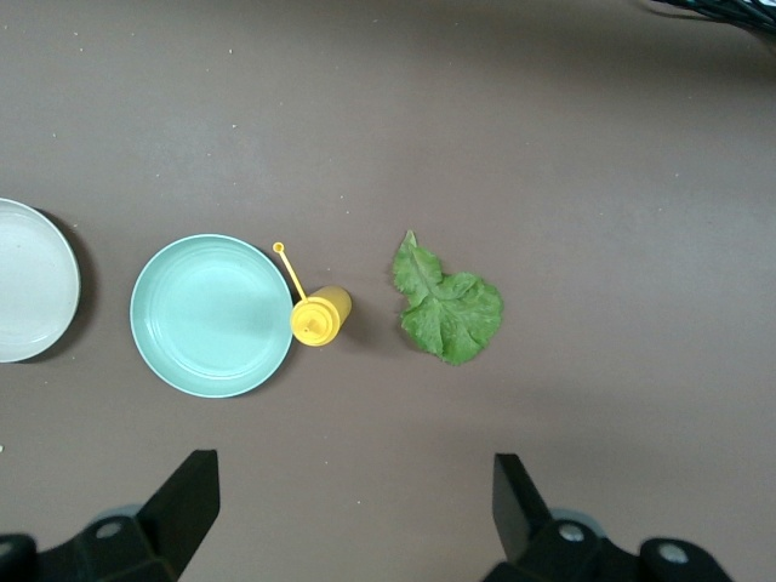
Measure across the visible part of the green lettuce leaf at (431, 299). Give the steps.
Physical size ≈ 14.4 cm
Edges: (392, 273), (489, 339)
Apparent size = √((489 − 392)² + (339 − 273)²) = 117 px
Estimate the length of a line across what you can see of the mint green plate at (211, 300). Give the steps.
Physical size ≈ 19.8 cm
Edges: (210, 234), (210, 397)
Apparent size = 397 − 234 = 163 px
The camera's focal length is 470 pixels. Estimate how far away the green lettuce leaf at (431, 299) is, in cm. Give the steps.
Distance = focal length × physical size ÷ apparent size = 470 × 14.4 ÷ 117 = 57.8 cm
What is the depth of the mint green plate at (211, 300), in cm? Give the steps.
Distance = focal length × physical size ÷ apparent size = 470 × 19.8 ÷ 163 = 57.1 cm
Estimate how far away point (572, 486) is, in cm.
60.7
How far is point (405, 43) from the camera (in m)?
0.562
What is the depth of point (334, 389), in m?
0.596
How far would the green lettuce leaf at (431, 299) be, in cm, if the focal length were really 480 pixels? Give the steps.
Distance = focal length × physical size ÷ apparent size = 480 × 14.4 ÷ 117 = 59.1 cm
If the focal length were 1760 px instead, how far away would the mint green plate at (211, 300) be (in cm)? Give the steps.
Distance = focal length × physical size ÷ apparent size = 1760 × 19.8 ÷ 163 = 213.8 cm
